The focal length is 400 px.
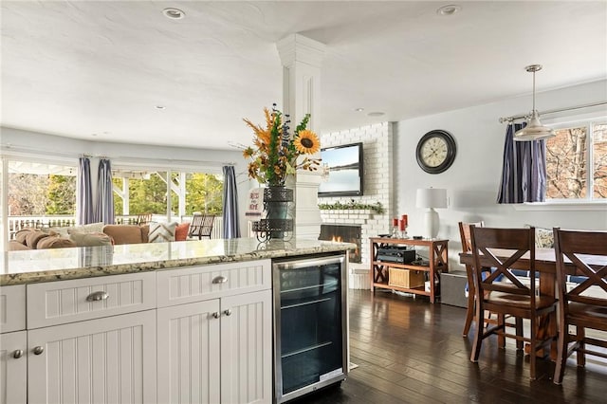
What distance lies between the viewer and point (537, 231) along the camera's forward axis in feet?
14.7

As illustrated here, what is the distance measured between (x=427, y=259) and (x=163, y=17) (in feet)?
14.5

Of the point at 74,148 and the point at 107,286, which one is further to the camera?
the point at 74,148

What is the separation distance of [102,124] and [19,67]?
8.66 feet

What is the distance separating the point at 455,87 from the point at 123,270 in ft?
13.1

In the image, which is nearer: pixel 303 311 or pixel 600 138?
pixel 303 311

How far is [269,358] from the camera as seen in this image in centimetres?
214

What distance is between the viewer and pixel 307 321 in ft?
7.73

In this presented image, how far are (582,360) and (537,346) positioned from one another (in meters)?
0.34

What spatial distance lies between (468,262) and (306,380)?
1732 millimetres

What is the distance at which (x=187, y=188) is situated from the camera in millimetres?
9266

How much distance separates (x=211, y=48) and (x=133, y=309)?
2318 mm

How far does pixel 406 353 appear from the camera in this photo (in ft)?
10.3

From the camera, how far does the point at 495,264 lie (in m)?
2.90

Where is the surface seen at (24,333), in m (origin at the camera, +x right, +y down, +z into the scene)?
(-0.99, 0.46, 1.42)

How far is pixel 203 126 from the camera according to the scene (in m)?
6.55

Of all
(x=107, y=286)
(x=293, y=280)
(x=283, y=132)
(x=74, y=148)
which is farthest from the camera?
(x=74, y=148)

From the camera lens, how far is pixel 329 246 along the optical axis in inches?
94.4

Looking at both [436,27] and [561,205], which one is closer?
[436,27]

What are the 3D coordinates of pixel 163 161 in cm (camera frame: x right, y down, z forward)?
(-301, -87, 869)

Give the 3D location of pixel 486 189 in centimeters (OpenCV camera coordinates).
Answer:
(231, -16, 509)

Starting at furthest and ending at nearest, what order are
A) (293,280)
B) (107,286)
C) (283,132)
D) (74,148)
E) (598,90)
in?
1. (74,148)
2. (598,90)
3. (283,132)
4. (293,280)
5. (107,286)

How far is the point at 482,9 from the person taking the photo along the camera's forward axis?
2.66 metres
